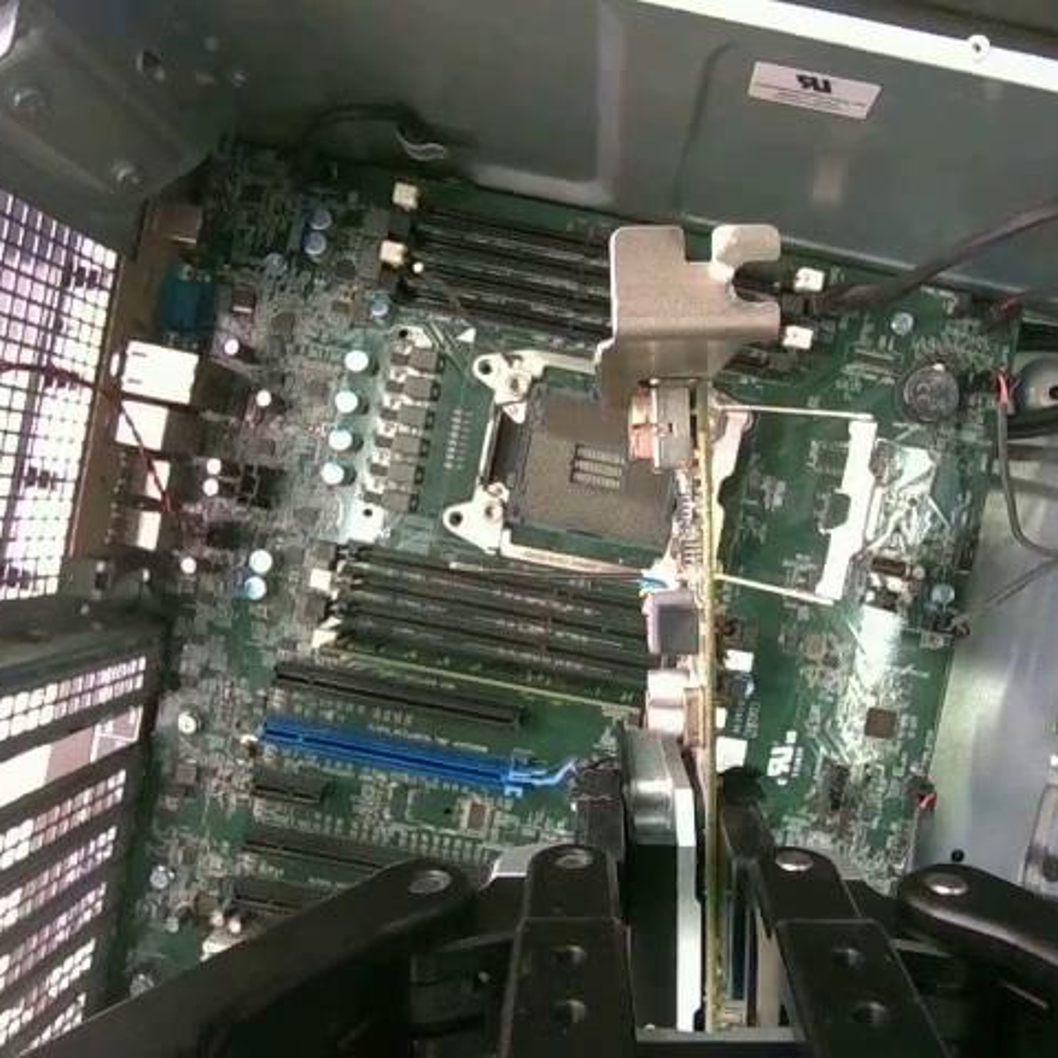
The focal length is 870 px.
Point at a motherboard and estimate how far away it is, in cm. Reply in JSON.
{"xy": [426, 545], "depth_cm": 31.6}
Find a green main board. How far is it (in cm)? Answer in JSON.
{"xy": [843, 770], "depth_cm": 31.9}
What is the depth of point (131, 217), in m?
0.28
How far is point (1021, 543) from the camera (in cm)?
30.4
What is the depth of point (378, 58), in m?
0.24
